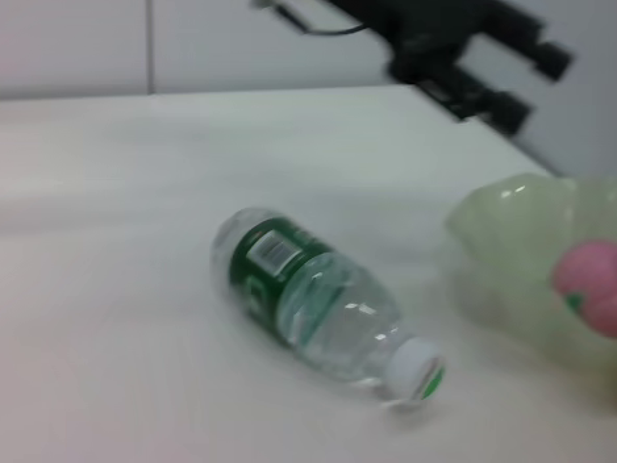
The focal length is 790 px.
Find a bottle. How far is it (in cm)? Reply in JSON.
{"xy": [312, 297], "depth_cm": 45.2}
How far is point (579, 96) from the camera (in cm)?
73.6
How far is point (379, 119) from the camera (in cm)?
87.4
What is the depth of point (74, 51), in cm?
84.9
